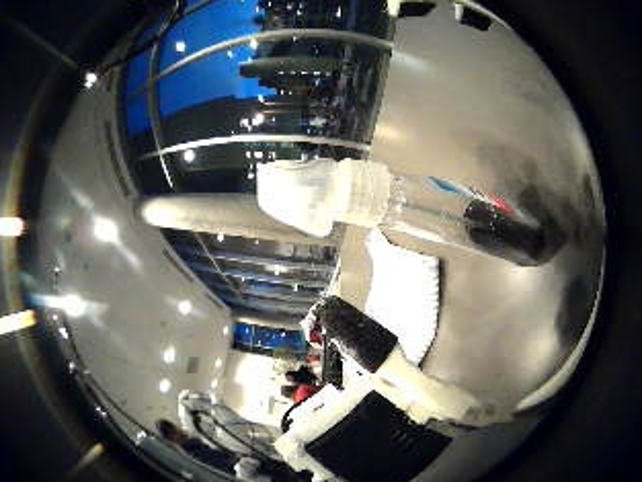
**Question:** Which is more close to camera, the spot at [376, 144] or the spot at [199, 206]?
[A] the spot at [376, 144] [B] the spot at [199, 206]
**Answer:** [A]

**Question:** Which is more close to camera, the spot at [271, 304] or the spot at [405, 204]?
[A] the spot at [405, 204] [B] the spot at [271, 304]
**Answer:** [A]

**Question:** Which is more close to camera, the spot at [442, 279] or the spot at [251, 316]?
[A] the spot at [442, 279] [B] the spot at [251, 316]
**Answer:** [A]

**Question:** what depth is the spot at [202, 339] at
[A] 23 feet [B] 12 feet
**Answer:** [B]

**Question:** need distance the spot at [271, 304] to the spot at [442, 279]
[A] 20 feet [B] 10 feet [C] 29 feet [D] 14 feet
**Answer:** [A]

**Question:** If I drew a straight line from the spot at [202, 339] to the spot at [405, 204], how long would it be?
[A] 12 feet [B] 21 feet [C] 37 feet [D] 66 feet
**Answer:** [B]

